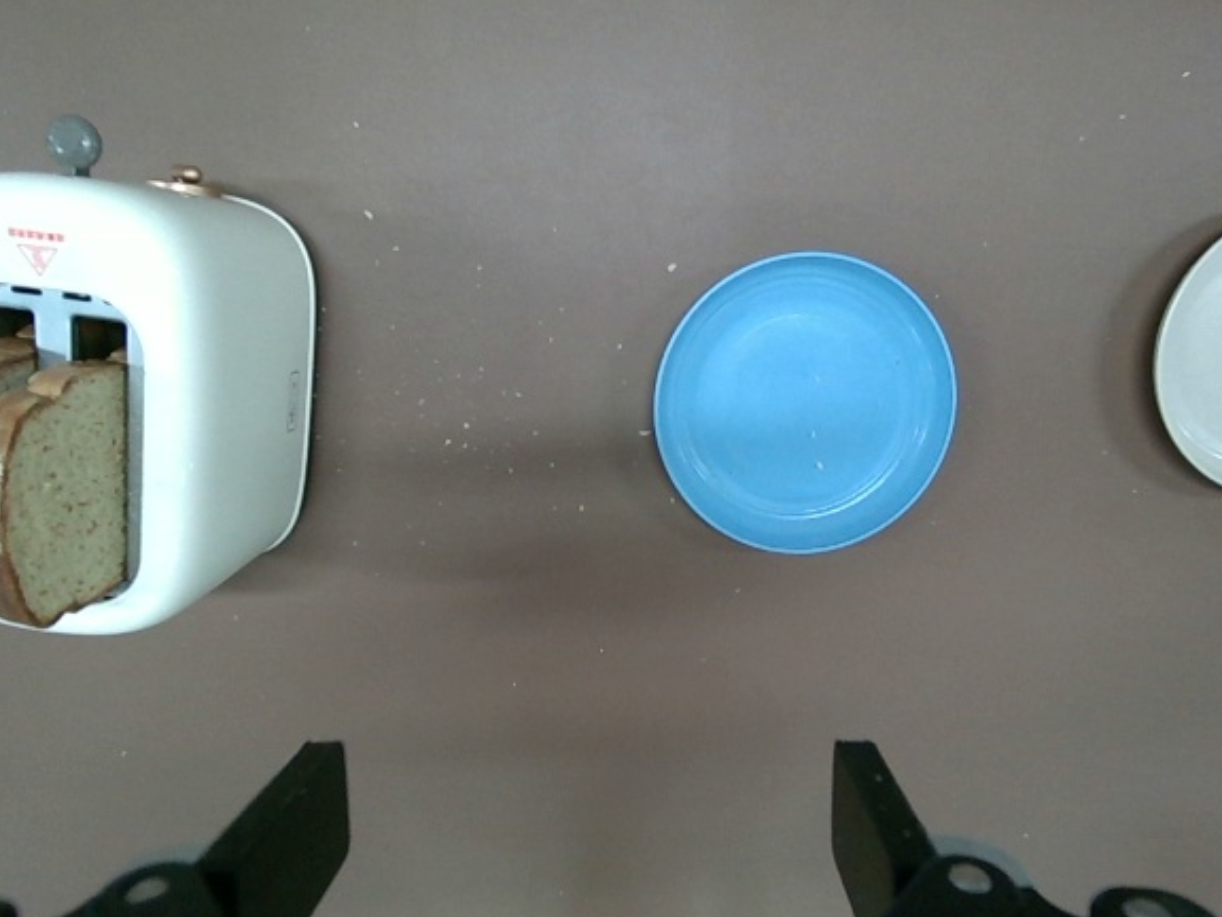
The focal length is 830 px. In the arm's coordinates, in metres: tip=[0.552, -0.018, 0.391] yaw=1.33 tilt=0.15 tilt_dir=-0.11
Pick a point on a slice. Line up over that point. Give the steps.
Slice: at (41, 470)
Going straight down, the gripper lands at: (618, 398)
Error right in the picture ≈ -0.234 m
Error up in the picture ≈ 0.015 m (as if seen from straight overhead; perspective puts the point's pixel below the landing spot)
Picture right, in the arm's axes = (cos(yaw), sin(yaw)) = (cos(1.33), sin(1.33)) = (0.238, 0.971)
Picture up, in the arm's axes = (-sin(yaw), cos(yaw)) = (-0.971, 0.238)
Move = error right × picture right + error up × picture up = -0.234 × (0.238, 0.971) + 0.015 × (-0.971, 0.238) = (-0.070, -0.224) m
Goal = tip + move = (0.552, -0.018) + (-0.070, -0.224) = (0.482, -0.242) m
Distance to move = √((-0.070)² + (-0.224)²) = 0.235 m
Already lined up (within 0.02 m)? 0.235 ≥ 0.02, so no
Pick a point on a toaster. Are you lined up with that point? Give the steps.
Toaster: at (179, 272)
Going straight down, the gripper lands at: (618, 398)
Error right in the picture ≈ -0.200 m
Error up in the picture ≈ 0.092 m
Picture right, in the arm's axes = (cos(yaw), sin(yaw)) = (cos(1.33), sin(1.33)) = (0.238, 0.971)
Picture up, in the arm's axes = (-sin(yaw), cos(yaw)) = (-0.971, 0.238)
Move = error right × picture right + error up × picture up = -0.200 × (0.238, 0.971) + 0.092 × (-0.971, 0.238) = (-0.137, -0.172) m
Goal = tip + move = (0.552, -0.018) + (-0.137, -0.172) = (0.415, -0.190) m
Distance to move = √((-0.137)² + (-0.172)²) = 0.220 m
Lined up (within 0.02 m)? 0.220 ≥ 0.02, so no
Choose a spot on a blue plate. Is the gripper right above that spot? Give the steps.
Blue plate: at (805, 378)
Going straight down, the gripper lands at: (618, 398)
Error right in the picture ≈ 0.126 m
Error up in the picture ≈ 0.011 m
Picture right, in the arm's axes = (cos(yaw), sin(yaw)) = (cos(1.33), sin(1.33)) = (0.238, 0.971)
Picture up, in the arm's axes = (-sin(yaw), cos(yaw)) = (-0.971, 0.238)
Move = error right × picture right + error up × picture up = 0.126 × (0.238, 0.971) + 0.011 × (-0.971, 0.238) = (0.019, 0.125) m
Goal = tip + move = (0.552, -0.018) + (0.019, 0.125) = (0.571, 0.107) m
Distance to move = √(0.019² + 0.125²) = 0.126 m
Lined up (within 0.02 m)? 0.126 ≥ 0.02, so no
